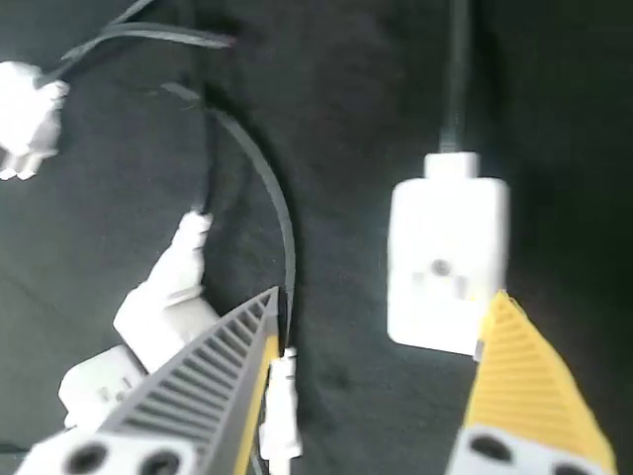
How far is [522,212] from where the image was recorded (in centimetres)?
13.9

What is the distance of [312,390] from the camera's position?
0.602 ft

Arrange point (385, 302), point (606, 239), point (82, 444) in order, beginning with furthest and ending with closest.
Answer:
point (385, 302)
point (606, 239)
point (82, 444)

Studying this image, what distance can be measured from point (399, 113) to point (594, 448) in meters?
0.112

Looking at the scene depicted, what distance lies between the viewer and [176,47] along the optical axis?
20.1cm

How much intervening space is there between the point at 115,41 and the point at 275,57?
9.5 cm

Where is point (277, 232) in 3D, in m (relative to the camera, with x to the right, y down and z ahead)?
(-0.011, 0.000, 0.184)

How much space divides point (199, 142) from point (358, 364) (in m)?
0.116

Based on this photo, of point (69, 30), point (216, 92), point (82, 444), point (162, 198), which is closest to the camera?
point (82, 444)

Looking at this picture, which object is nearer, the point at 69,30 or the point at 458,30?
the point at 458,30

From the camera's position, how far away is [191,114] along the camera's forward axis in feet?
0.656

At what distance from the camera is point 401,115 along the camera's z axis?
154 mm

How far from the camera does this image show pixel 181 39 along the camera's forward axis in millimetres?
196

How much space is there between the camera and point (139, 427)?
80mm

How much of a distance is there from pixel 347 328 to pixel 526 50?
4.34 inches

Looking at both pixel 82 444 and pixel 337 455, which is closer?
pixel 82 444

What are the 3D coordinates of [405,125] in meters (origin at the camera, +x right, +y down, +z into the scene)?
(0.034, -0.036, 0.154)

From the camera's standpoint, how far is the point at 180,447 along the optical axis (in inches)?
2.86

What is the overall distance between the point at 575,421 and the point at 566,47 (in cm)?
10.3

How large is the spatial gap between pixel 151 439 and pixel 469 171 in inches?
4.17

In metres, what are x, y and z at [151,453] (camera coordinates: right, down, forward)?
(-0.024, 0.035, 0.071)

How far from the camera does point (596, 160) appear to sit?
128 millimetres
